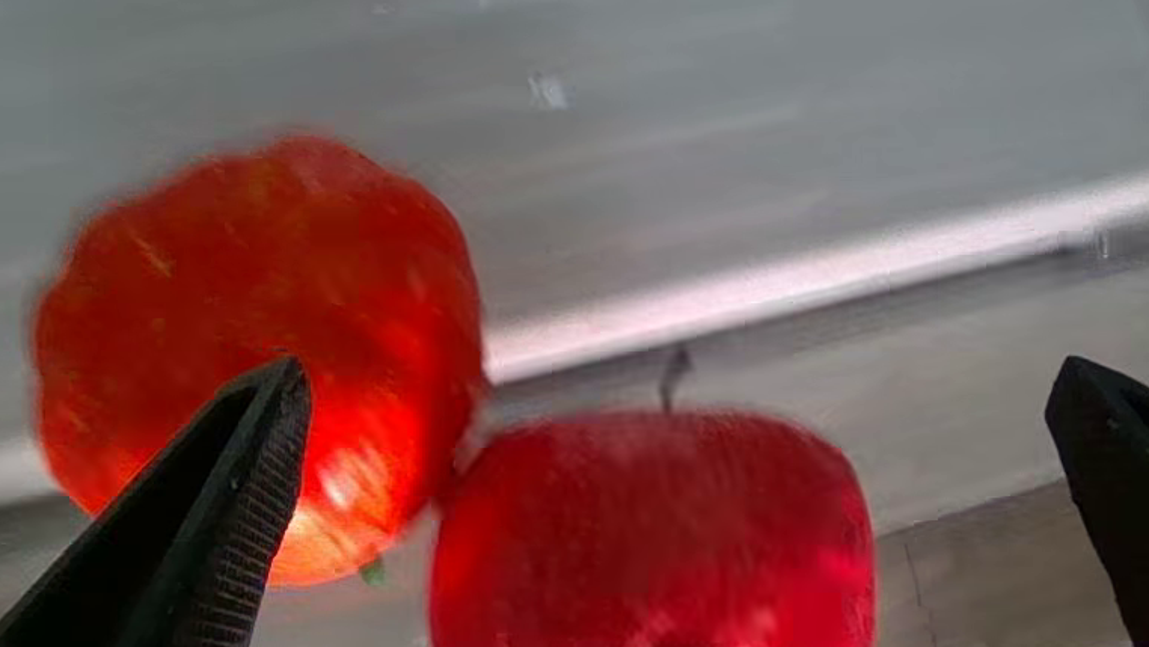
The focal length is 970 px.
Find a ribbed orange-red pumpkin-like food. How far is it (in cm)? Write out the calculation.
Pixel: (252, 321)
Edges: (60, 267), (468, 427)
Span in the image = √((468 - 60)² + (427 - 267)²) = 438 px
Actual span ≈ 7.2 cm
Depth = focal length · actual span / span in the image = 970 · 7.2 / 438 = 15.9 cm
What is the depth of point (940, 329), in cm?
26.8
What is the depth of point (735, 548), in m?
0.139
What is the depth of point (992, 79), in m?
0.247
